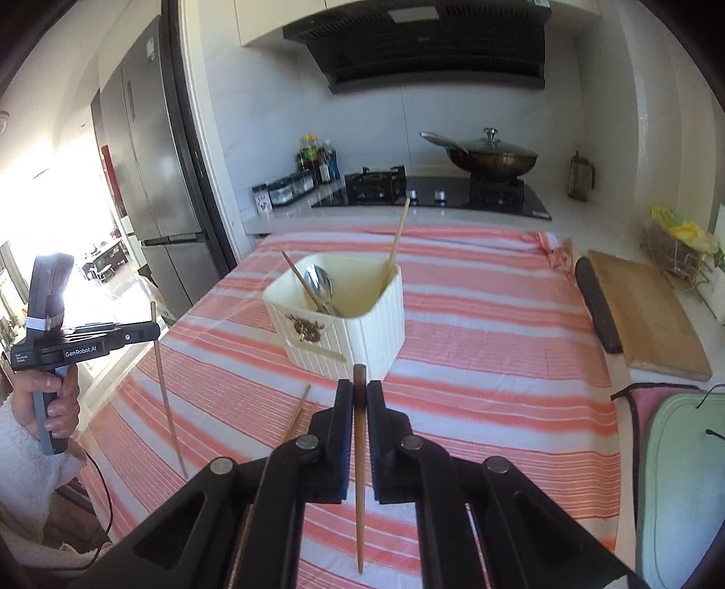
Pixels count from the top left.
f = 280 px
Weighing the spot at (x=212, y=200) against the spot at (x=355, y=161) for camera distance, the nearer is the spot at (x=212, y=200).
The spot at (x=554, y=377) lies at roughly 30.8 centimetres from the camera.
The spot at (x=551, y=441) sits 24.5 centimetres from the camera.
